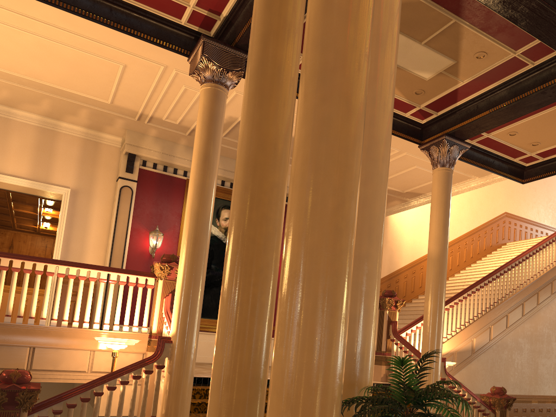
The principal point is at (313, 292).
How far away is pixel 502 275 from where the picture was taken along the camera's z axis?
11.0 metres

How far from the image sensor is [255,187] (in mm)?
2917

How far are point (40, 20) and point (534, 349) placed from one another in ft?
38.5

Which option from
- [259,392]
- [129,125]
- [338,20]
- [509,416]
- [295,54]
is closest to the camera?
[338,20]

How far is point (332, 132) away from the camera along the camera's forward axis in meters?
2.21

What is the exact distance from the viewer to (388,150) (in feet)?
11.4

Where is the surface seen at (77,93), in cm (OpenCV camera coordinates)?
(-434, -360, 852)

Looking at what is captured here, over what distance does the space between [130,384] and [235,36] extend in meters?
4.92

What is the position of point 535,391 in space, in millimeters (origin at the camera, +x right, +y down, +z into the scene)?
(5380, 2397, 11475)

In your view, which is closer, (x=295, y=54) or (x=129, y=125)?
(x=295, y=54)

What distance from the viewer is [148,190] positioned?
10465 mm

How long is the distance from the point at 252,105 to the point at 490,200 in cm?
1538

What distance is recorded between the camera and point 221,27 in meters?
6.25

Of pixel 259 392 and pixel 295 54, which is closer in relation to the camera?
pixel 259 392

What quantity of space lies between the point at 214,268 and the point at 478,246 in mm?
9537

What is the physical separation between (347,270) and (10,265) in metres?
14.7

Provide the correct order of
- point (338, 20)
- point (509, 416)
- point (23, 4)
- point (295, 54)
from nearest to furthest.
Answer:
point (338, 20) → point (295, 54) → point (23, 4) → point (509, 416)

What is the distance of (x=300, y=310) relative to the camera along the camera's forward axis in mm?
2126

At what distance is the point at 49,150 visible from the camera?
9726 millimetres

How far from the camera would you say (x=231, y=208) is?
300 cm

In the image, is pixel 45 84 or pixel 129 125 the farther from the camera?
pixel 129 125

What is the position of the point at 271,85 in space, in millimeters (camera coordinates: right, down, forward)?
(-294, -1314, 2994)

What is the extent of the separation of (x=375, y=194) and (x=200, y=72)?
4066 millimetres
